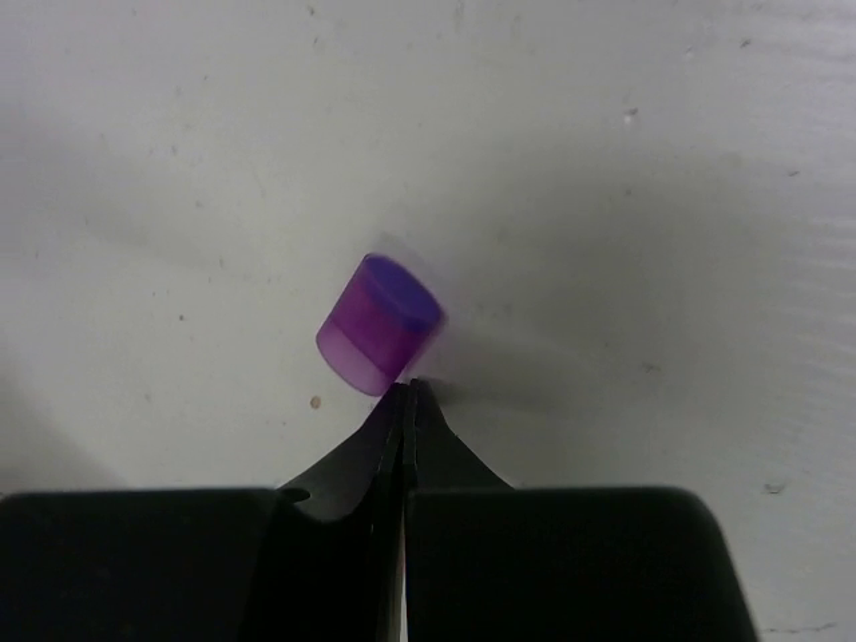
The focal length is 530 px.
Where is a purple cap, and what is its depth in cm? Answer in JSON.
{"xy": [384, 320], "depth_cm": 13.6}
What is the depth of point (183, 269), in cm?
19.5
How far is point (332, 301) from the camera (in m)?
0.161
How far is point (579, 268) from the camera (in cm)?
11.9
